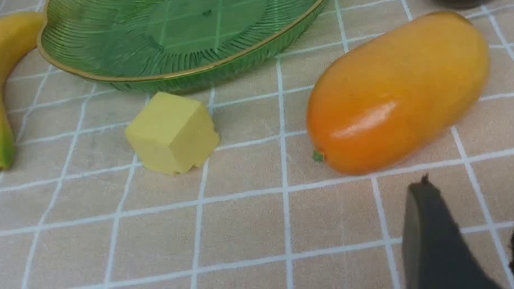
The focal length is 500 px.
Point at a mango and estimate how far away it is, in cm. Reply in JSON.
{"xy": [397, 93], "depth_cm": 24.2}
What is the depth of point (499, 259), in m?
0.220
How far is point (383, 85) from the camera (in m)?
0.246
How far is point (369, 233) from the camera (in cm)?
24.5
